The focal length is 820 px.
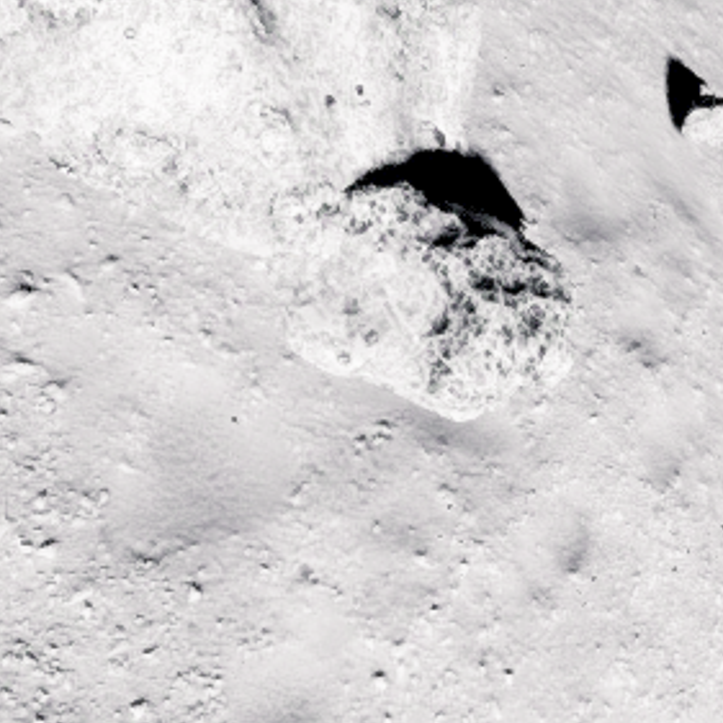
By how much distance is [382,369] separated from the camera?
5.27 m

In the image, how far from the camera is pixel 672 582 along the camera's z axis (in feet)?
21.1

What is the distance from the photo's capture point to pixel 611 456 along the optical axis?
6463mm

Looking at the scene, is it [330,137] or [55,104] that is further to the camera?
[330,137]

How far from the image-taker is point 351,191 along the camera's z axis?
17.0 ft

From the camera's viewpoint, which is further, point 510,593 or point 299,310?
point 510,593

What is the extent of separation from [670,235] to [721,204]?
1300 mm

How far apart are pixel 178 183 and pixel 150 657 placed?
2466 mm

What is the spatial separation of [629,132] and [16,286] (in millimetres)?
6056

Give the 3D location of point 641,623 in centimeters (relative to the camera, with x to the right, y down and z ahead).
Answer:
(211, 192, 612)

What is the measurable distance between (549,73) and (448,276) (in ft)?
11.3

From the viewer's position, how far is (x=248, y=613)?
4562 millimetres

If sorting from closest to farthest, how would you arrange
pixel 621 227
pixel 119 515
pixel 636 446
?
pixel 119 515 → pixel 636 446 → pixel 621 227

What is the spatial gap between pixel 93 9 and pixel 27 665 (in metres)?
3.06

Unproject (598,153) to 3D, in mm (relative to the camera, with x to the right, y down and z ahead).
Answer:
(2319, -2039, 7585)

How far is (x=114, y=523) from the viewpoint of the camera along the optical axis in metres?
4.32

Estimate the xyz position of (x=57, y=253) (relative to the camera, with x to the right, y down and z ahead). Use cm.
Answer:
(-155, -60, 455)

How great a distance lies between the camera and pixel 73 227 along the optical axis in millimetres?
4641

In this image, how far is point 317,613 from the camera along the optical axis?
4.78 m

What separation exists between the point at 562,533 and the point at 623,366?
1711mm

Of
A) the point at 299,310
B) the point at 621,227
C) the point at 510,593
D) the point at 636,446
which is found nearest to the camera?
the point at 299,310

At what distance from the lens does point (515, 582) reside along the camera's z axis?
5586 millimetres

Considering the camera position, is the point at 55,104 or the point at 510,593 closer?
the point at 55,104
